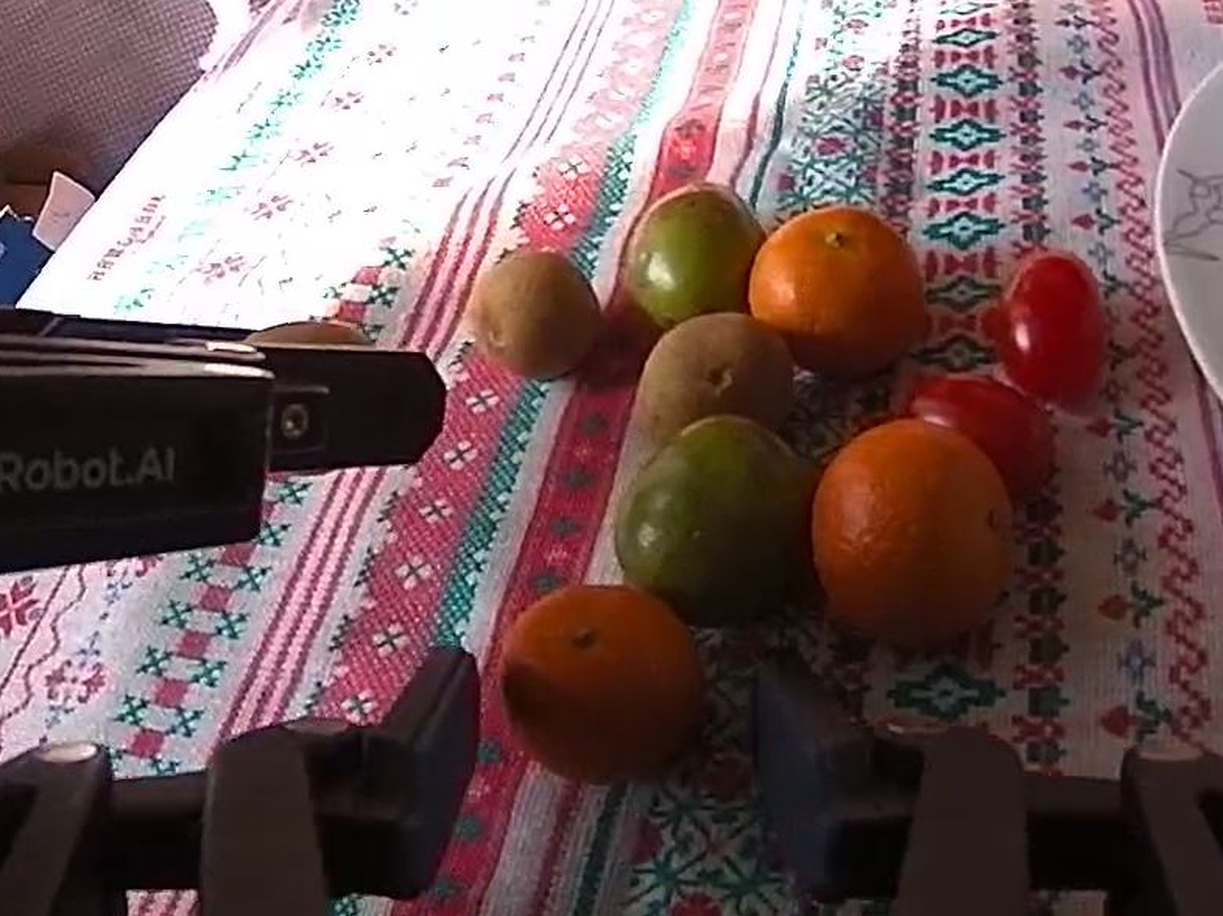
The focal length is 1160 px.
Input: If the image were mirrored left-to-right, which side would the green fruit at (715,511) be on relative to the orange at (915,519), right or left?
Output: right
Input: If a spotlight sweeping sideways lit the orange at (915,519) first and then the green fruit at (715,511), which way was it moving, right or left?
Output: left
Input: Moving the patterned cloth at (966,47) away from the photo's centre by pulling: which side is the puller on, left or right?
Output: right
